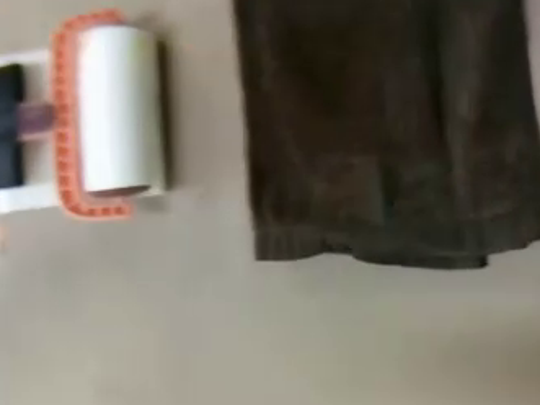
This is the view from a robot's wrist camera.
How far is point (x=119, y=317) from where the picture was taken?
45.0 centimetres
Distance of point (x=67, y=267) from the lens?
49.7 centimetres
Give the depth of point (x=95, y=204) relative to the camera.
37.2 centimetres
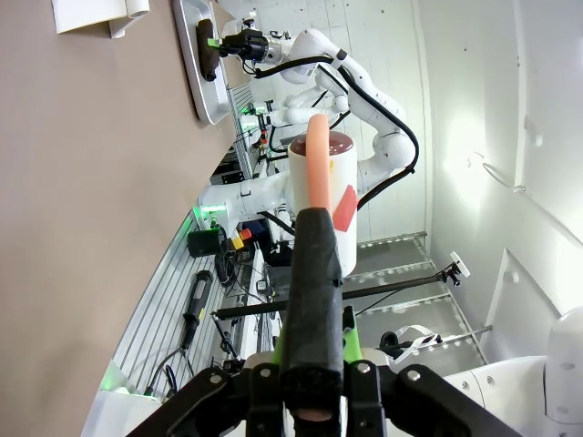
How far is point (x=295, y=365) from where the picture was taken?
9.4 centimetres
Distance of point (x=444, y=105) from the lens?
350.2 centimetres
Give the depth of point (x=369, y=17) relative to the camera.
349.0 centimetres
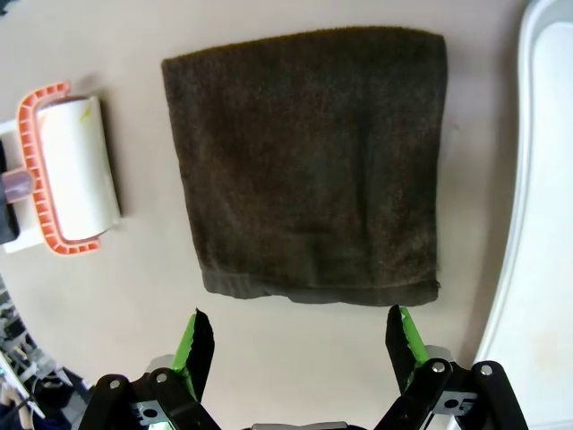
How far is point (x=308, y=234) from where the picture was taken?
19.5 centimetres
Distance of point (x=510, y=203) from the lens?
15.8 centimetres
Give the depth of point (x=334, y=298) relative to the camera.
20.0 centimetres
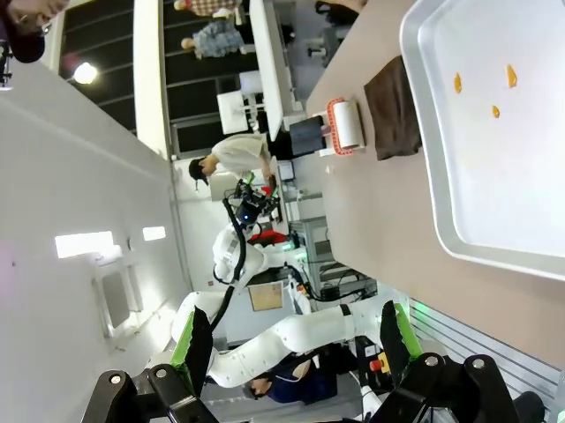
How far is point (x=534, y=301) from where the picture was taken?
27.9 centimetres
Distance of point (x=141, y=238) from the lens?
392.9 centimetres
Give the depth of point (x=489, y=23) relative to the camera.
26.3 centimetres
